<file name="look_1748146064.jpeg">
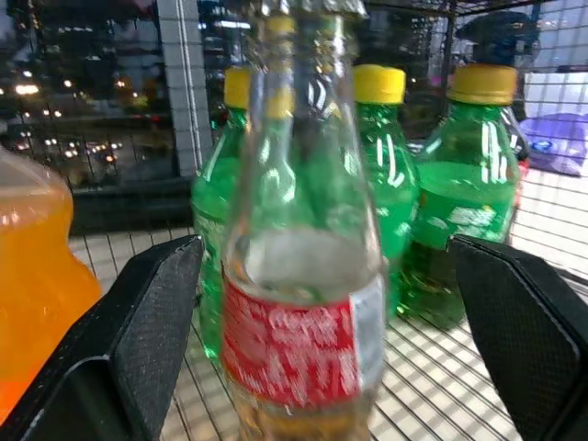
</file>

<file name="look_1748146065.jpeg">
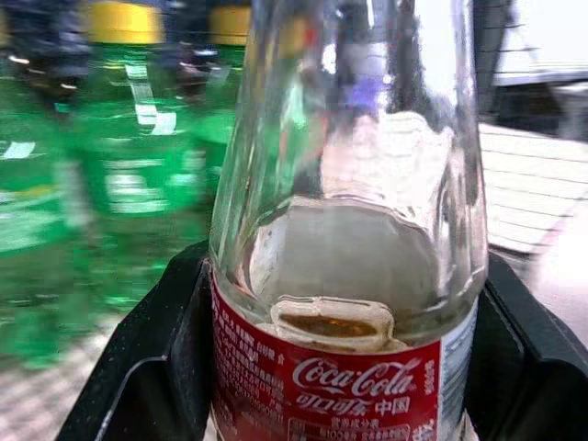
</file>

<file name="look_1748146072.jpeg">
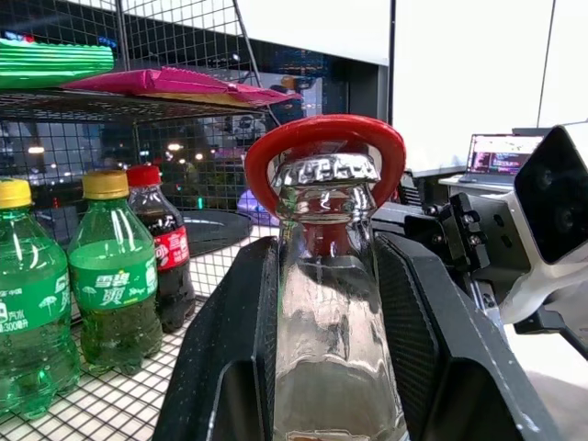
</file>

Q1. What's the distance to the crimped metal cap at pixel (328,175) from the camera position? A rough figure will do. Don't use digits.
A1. nine centimetres

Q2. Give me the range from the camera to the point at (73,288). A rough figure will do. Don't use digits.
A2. twenty-eight centimetres

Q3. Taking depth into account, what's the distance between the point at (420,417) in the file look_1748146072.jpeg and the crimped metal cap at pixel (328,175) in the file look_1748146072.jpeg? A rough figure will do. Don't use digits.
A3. five centimetres

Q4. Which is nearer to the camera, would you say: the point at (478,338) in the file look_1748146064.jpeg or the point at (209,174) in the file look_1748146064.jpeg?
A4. the point at (478,338) in the file look_1748146064.jpeg

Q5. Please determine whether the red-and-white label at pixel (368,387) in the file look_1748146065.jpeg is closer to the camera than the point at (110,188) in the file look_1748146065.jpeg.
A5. yes

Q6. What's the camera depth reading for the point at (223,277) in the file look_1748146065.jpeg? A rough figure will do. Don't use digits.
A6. six centimetres

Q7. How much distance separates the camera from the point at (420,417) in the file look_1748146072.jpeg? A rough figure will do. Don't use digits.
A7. seven centimetres

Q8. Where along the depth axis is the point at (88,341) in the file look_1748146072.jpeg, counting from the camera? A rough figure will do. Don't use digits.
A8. twenty-nine centimetres

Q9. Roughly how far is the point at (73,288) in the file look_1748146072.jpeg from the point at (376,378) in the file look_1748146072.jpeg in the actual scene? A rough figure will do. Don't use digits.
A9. twenty-seven centimetres

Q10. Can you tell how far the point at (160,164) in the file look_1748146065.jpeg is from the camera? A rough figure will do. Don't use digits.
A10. nineteen centimetres

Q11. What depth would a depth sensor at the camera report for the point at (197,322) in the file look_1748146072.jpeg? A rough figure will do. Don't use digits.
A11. seven centimetres

